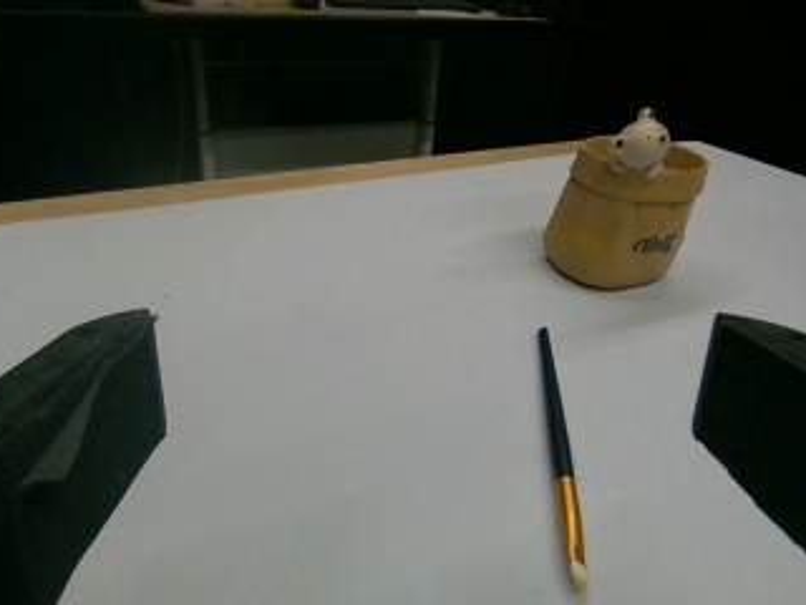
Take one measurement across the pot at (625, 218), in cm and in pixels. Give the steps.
True size ~ 7.8 cm
Opposite edges: (565, 187), (684, 236)
Apparent size = sqrt((684 - 565)**2 + (236 - 187)**2) = 129 px
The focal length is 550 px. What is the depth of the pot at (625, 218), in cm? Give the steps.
Depth = focal length * true size / apparent size = 550 * 7.8 / 129 = 33.3 cm
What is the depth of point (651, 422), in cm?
24.6
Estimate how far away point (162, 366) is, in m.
0.259
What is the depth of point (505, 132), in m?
1.957
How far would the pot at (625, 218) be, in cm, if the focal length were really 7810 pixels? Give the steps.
Depth = focal length * true size / apparent size = 7810 * 7.8 / 129 = 472.2 cm
